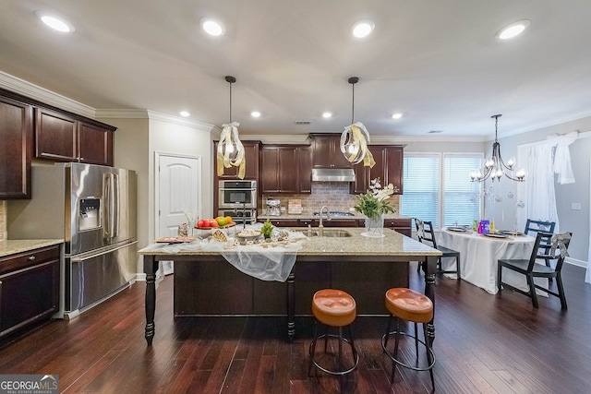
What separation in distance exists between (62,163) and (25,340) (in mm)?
1805

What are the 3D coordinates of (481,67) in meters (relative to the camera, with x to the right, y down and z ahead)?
(1.94, -1.34, 2.45)

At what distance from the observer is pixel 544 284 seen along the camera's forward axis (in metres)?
3.27

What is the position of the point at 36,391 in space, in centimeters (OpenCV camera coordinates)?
(-192, 144, 175)

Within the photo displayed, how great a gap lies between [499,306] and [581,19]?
9.67 feet

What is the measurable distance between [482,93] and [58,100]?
18.8 ft

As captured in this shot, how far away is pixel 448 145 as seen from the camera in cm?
553

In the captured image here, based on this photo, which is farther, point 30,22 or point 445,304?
point 445,304

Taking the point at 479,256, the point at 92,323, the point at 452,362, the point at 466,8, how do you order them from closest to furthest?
the point at 466,8, the point at 452,362, the point at 92,323, the point at 479,256

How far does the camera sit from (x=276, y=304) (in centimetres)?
266

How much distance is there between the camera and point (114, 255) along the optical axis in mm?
3240

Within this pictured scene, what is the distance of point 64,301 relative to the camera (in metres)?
2.62

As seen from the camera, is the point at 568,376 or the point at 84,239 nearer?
the point at 568,376

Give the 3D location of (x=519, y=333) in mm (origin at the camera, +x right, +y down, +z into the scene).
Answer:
(2249, 1373, 2367)

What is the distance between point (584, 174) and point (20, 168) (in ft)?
26.5

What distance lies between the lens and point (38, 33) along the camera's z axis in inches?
76.8

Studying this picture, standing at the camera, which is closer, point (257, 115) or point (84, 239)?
point (84, 239)

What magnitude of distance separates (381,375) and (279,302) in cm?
120

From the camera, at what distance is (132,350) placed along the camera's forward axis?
2127 mm

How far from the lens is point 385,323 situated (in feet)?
8.41

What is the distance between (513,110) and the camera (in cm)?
377

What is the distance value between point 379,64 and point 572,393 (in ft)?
9.99

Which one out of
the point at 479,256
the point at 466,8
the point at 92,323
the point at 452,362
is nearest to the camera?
the point at 466,8
